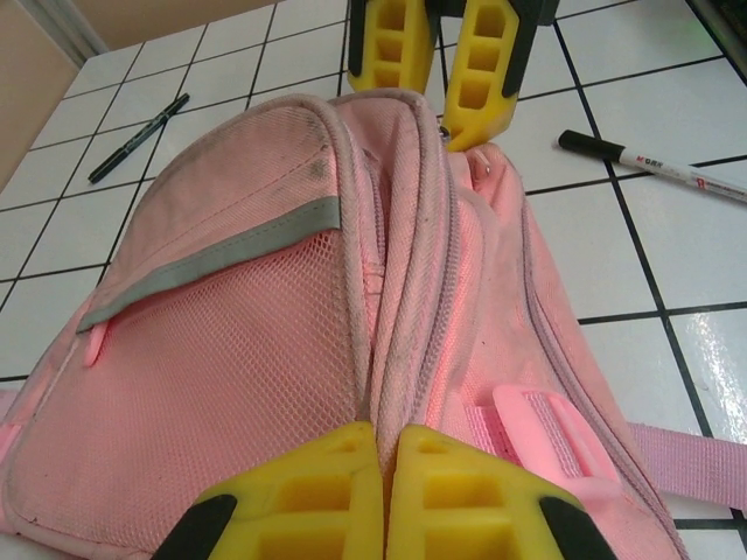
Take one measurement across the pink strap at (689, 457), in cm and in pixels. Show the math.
True size ~ 2.7 cm
Edge pixels: (681, 494), (694, 436)
Size in pixels = sqrt((694 - 681)**2 + (494 - 436)**2) = 59 px
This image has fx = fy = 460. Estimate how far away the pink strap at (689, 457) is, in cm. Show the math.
Depth = focal length * true size / size in pixels = 460 * 2.7 / 59 = 21.1 cm
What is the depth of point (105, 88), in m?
0.590
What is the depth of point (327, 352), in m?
0.113
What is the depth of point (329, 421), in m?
0.109
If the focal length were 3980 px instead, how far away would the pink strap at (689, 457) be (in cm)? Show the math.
Depth = focal length * true size / size in pixels = 3980 * 2.7 / 59 = 182.1 cm
